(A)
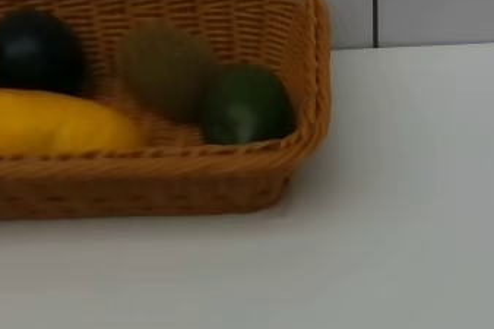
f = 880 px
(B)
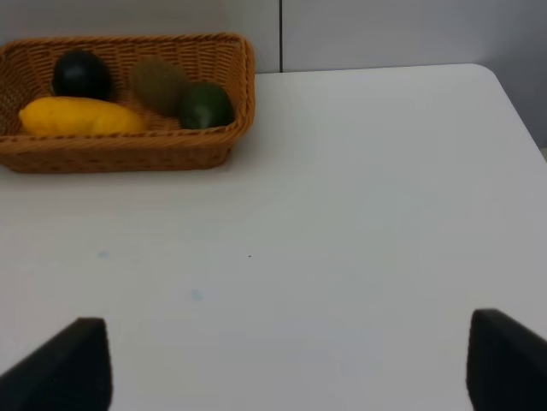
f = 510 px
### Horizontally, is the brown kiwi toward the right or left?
Left.

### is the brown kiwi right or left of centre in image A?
Left.

